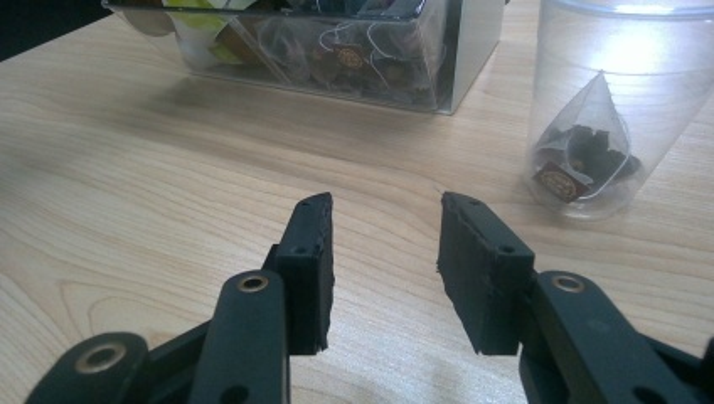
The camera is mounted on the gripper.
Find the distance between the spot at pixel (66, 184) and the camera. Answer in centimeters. 25.0 cm
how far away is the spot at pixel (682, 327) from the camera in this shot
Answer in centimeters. 13.1 cm
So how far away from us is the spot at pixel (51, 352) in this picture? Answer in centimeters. 15.9 cm
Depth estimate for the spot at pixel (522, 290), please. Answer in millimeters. 73 mm
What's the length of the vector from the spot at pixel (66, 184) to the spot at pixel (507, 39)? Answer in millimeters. 358 mm
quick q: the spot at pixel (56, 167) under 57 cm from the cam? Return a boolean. True
